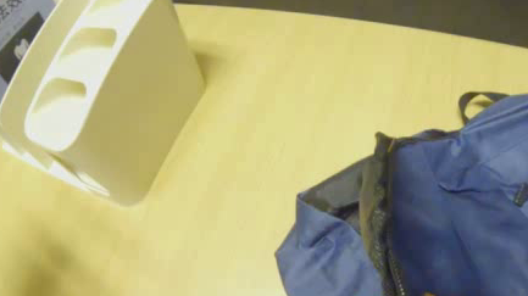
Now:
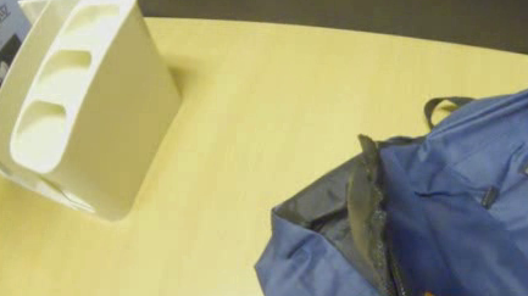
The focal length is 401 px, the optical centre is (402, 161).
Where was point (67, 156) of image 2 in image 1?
[84, 136]
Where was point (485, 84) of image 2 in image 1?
[520, 81]
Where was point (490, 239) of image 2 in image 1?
[520, 238]
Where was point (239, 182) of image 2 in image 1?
[262, 170]
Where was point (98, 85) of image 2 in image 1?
[121, 64]
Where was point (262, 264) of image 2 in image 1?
[283, 252]
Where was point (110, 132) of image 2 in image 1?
[131, 113]
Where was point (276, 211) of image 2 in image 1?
[302, 197]
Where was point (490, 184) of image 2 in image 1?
[523, 181]
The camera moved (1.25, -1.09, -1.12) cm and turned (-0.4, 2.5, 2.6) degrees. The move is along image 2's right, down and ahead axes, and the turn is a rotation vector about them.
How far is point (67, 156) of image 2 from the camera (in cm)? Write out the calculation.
In image 1: (84, 136)
Lens distortion: too large to triangulate
Estimated depth ≈ 27.4 cm
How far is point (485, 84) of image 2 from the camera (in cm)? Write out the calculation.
In image 1: (520, 81)
Lens distortion: too large to triangulate
Estimated depth ≈ 52.1 cm
